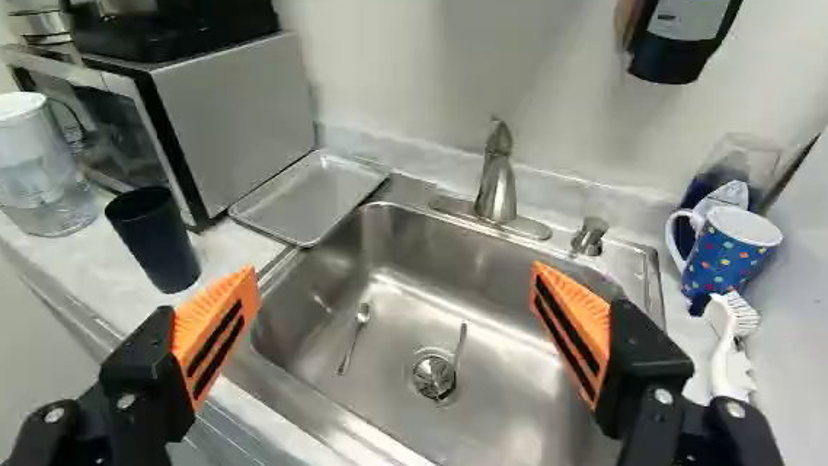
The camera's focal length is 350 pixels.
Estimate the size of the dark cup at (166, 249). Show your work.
Actual size ~ 17.0 cm
Edges: (131, 193), (189, 284)
Size in the image = sqrt((189 - 131)**2 + (284 - 193)**2) = 108 px
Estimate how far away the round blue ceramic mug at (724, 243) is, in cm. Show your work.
Actual size ~ 12.2 cm
Edges: (717, 208), (735, 289)
Size in the image = sqrt((735 - 717)**2 + (289 - 208)**2) = 83 px
Depth = focal length * actual size / size in the image = 350 * 12.2 / 83 = 51.4 cm
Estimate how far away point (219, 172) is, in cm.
67.3
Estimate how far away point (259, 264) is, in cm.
62.9
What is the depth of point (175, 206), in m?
0.528
